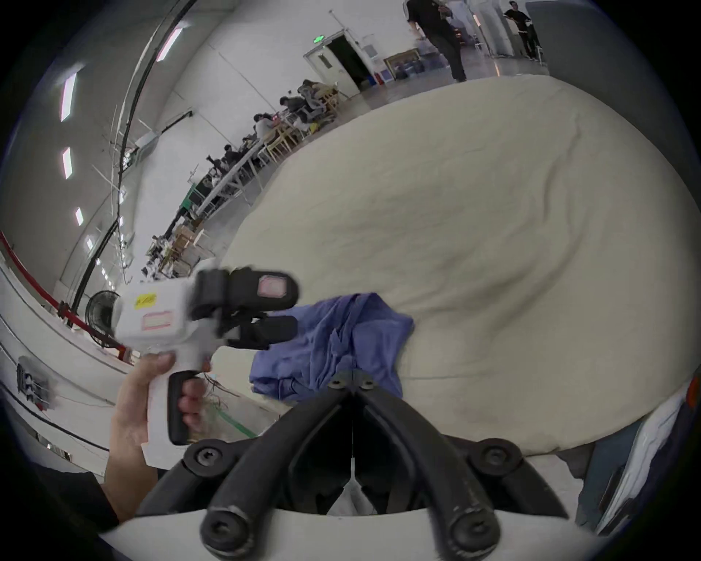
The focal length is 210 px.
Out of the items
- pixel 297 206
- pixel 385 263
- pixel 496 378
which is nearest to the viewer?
pixel 496 378

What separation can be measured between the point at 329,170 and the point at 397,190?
42.2cm

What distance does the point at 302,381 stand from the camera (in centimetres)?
32.3

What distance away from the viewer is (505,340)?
214mm

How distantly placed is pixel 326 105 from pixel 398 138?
16.157ft

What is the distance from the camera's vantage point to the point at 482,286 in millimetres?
264

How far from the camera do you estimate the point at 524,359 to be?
0.187m

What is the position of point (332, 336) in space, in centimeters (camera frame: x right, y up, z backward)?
(-2.9, -9.1, -32.9)

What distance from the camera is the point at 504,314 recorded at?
0.229 m

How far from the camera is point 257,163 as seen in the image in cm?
525.5

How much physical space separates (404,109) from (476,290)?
3.251 ft

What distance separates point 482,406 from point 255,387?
418 mm

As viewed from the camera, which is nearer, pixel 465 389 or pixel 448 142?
pixel 465 389

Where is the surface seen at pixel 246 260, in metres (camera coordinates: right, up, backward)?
(-0.417, 0.083, -0.763)

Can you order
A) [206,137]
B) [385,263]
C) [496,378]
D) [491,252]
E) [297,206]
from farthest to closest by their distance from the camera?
[206,137]
[297,206]
[385,263]
[491,252]
[496,378]

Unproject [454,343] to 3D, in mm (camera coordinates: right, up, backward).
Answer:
(141, -85, -251)

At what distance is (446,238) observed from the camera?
1.099 ft

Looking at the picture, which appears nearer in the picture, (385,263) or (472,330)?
(472,330)

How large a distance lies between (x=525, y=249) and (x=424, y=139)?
0.491m

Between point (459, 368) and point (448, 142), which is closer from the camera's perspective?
point (459, 368)

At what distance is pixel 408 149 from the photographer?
0.541 metres

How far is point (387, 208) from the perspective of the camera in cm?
45.4

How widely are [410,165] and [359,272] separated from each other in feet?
1.117
